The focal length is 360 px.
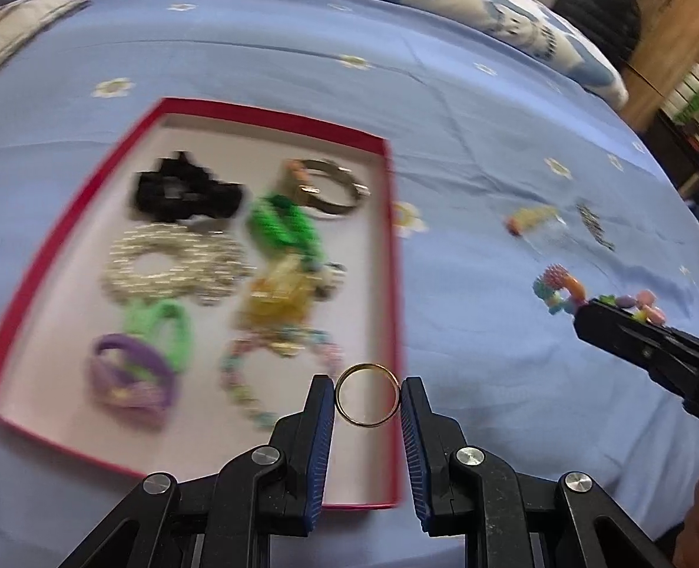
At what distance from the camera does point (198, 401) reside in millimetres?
165

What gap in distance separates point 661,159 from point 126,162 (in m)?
2.370

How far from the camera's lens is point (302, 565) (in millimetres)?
127

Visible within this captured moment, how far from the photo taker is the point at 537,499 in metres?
0.062

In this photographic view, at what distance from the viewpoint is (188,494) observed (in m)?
0.068

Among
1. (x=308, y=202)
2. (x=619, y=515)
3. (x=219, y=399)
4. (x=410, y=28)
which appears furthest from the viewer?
(x=410, y=28)

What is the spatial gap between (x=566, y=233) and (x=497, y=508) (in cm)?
37.3

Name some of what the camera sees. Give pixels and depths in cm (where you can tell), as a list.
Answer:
- black scrunchie [183, 194]: 22.8 cm
- thin gold ring [368, 395]
- bead bracelet [254, 373]
- watch [330, 188]: 28.5 cm
- red-rimmed tray [396, 285]: 20.9 cm
- pearl bracelet [174, 267]

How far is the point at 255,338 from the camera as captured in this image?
19.3 cm

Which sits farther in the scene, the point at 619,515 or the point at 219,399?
the point at 219,399

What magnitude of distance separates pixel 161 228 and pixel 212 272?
4.9 cm

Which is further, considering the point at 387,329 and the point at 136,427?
the point at 387,329

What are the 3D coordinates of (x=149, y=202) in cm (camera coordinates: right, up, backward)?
(-13.2, 5.4, -21.1)

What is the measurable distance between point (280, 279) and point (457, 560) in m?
0.180

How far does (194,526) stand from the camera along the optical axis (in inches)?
2.48

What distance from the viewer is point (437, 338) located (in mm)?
229

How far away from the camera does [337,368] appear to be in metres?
0.196

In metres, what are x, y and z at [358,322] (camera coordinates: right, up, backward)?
(0.006, -0.023, -0.218)
